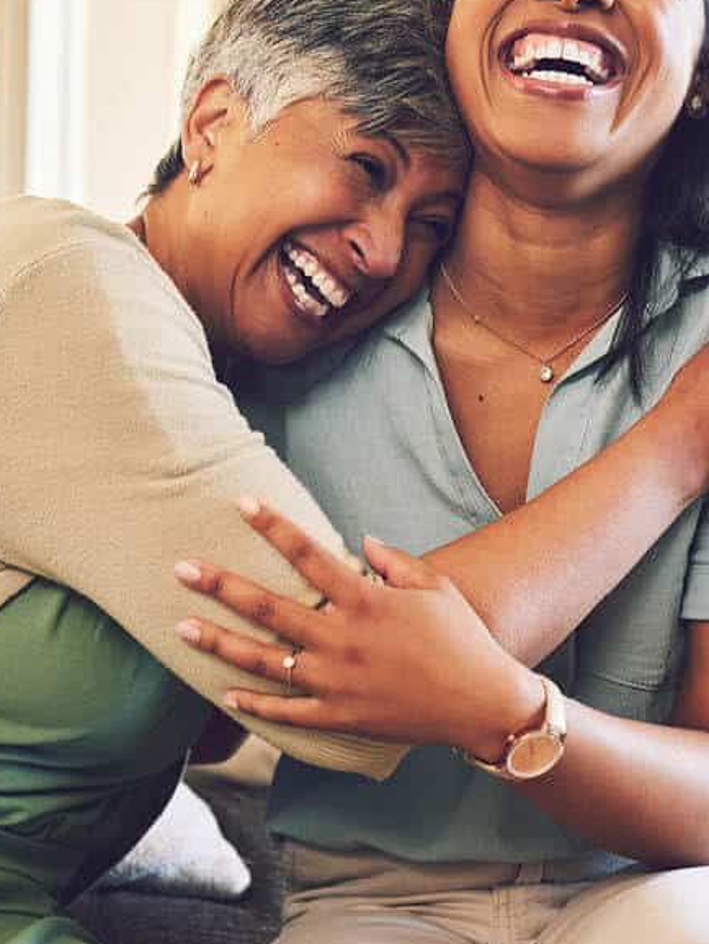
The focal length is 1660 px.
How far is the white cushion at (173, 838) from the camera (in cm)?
162.5
